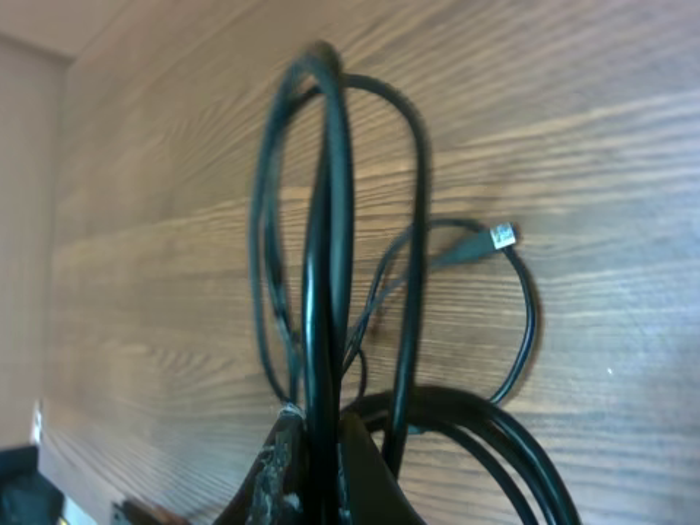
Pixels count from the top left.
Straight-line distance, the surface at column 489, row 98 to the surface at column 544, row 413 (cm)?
19.4 centimeters
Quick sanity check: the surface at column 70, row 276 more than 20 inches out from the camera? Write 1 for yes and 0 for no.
1
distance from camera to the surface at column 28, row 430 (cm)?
85.4 centimeters
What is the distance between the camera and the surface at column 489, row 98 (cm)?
30.5 centimeters
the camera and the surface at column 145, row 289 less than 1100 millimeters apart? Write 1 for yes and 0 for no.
1
